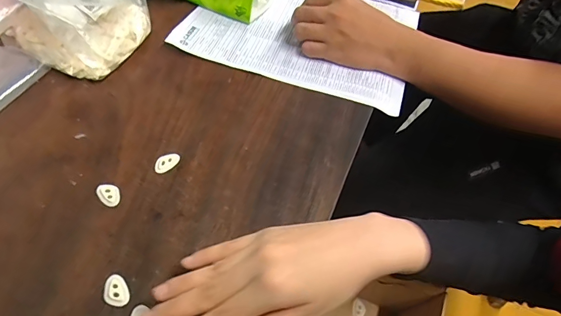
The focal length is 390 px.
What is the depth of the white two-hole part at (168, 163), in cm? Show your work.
Endpoints: (154, 169), (180, 156)
Real size: about 2.9 cm
Apparent size = sqrt((180 - 154)^2 + (169 - 156)^2) = 29 px
Distance = focal length * real size / apparent size = 390 * 2.9 / 29 = 39.0 cm
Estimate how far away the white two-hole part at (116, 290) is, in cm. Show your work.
Endpoints: (116, 273), (116, 307)
Real size: about 2.6 cm
Apparent size = 307 - 273 = 34 px
Distance = focal length * real size / apparent size = 390 * 2.6 / 34 = 29.8 cm
